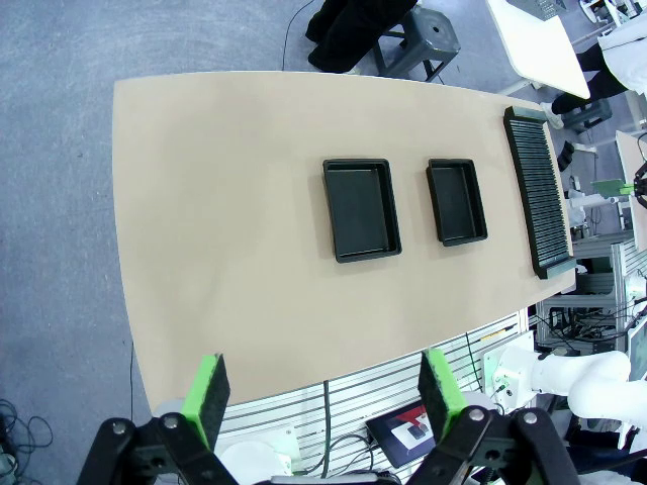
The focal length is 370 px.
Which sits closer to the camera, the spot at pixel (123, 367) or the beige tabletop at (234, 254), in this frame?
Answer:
beige tabletop at (234, 254)
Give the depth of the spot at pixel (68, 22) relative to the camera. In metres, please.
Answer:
1.175
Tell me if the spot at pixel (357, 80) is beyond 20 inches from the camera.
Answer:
Yes
